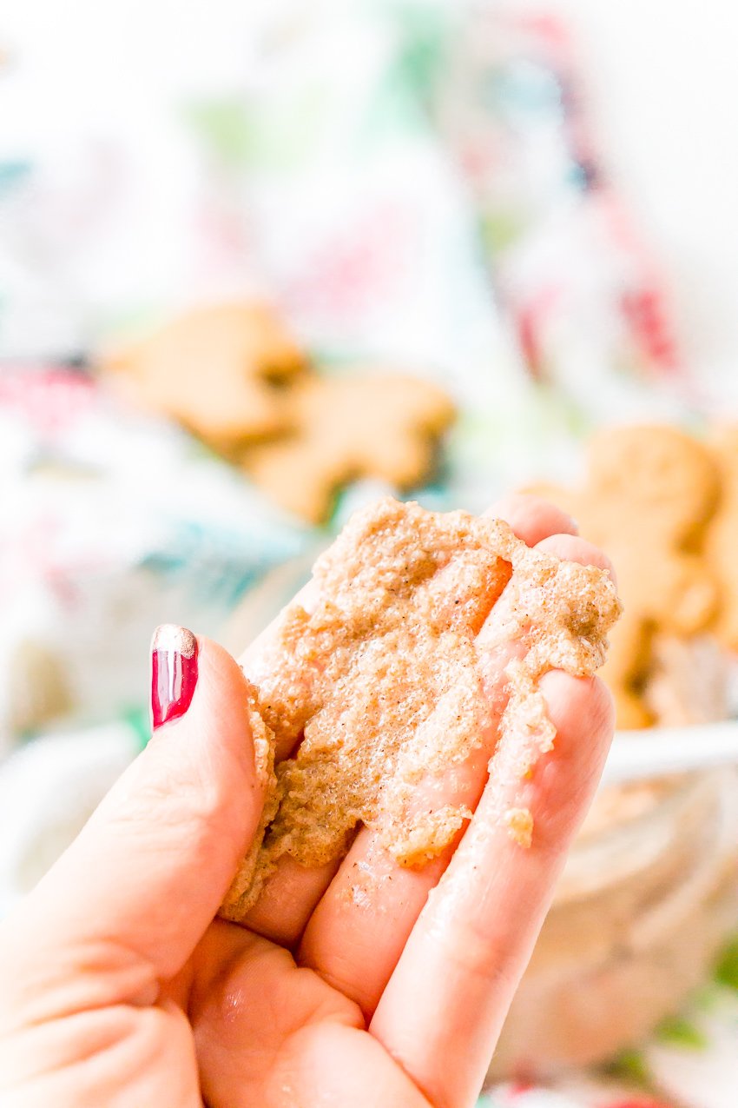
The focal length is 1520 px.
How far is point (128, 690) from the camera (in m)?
0.369
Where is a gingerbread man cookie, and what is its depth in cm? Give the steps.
Pixel: (649, 545)
Edge pixels: (649, 427), (649, 722)
Apparent size = 722 - 427 = 295 px
Actual size: about 7.5 cm
Distance from the camera = focal length * actual size / apparent size = 1520 * 7.5 / 295 = 38.6 cm
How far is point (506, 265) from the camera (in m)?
0.456
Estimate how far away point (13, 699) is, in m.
0.352
